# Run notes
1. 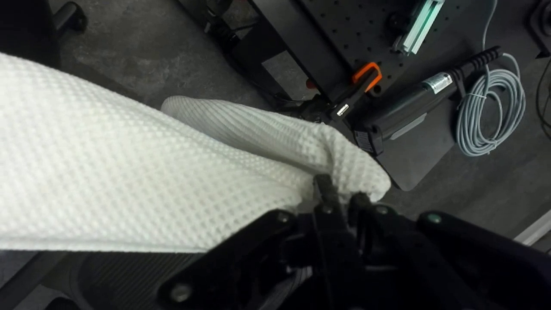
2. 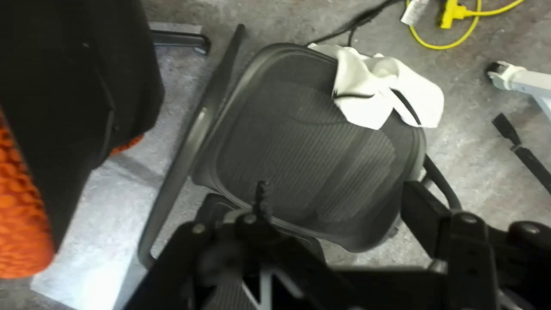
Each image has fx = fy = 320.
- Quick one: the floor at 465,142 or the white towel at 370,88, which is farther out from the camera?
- The floor.
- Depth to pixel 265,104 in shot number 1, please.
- 1.177 metres.
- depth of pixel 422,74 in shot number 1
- 0.473 metres.
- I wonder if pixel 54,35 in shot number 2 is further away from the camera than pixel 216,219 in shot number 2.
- No.
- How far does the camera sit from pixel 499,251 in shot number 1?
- 0.100 metres.
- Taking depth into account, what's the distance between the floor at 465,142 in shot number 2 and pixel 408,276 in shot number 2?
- 1.387 metres.
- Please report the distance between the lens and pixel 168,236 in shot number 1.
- 0.137 metres.
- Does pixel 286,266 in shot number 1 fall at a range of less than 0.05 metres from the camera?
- No.
